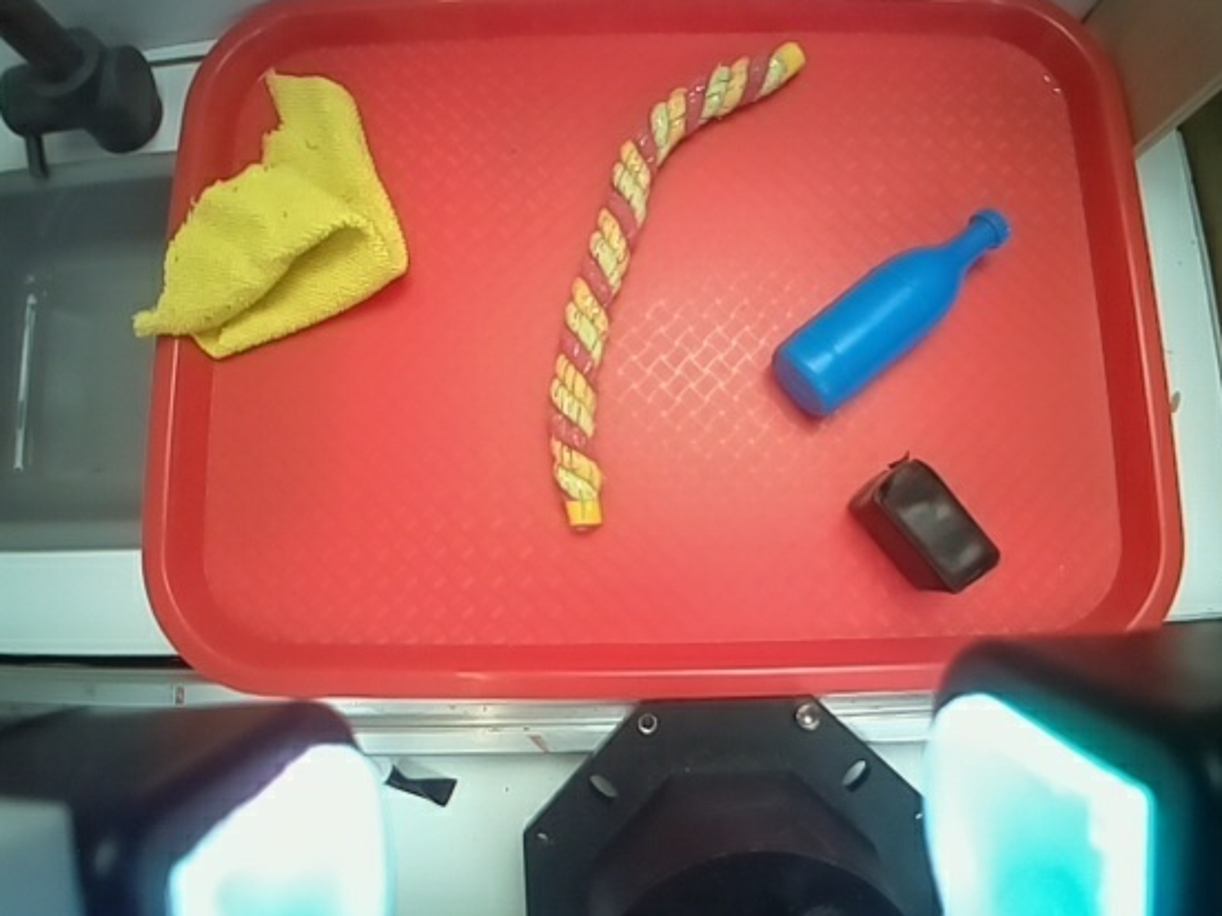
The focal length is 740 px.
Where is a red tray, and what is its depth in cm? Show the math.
Pixel: (358, 533)
Edge pixels: (160, 349), (1156, 326)
Span in the image = √((1156 - 160)² + (349 - 326)²) = 996 px
Real span ≈ 40.8 cm
Depth = focal length · real span / span in the image = 740 · 40.8 / 996 = 30.3 cm
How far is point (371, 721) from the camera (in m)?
0.28
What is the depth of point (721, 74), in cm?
29.8
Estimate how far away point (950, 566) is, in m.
0.26
